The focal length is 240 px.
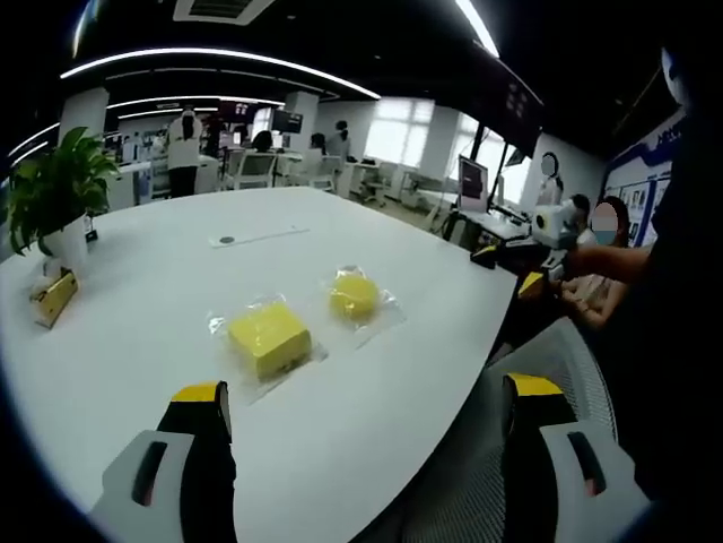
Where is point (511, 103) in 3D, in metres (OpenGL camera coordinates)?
(0.628, 0.725, -0.695)

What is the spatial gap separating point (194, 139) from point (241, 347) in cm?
263.5

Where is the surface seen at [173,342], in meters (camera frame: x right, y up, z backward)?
(-0.261, -0.095, -0.237)

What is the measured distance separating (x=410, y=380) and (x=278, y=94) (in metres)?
7.29

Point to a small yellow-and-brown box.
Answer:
(53, 296)

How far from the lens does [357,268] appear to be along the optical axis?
0.53 m

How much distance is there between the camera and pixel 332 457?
0.589 ft

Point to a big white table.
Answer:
[146, 283]

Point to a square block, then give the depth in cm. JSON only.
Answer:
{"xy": [269, 337], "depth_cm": 25.1}

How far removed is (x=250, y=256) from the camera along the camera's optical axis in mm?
480

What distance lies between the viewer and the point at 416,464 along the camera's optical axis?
18.3 centimetres

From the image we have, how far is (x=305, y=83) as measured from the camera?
4354 mm

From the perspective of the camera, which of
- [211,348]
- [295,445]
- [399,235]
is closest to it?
[295,445]

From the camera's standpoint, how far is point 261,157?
2159mm

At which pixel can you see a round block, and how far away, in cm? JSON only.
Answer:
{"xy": [354, 296], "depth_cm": 36.7}

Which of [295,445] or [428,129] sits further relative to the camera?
[428,129]

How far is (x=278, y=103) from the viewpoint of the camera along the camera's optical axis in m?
5.12

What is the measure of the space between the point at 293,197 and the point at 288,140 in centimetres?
311.3

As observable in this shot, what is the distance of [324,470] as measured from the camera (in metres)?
0.17

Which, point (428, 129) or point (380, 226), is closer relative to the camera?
point (380, 226)

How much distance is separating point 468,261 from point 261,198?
83.2 cm

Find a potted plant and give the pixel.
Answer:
(51, 192)
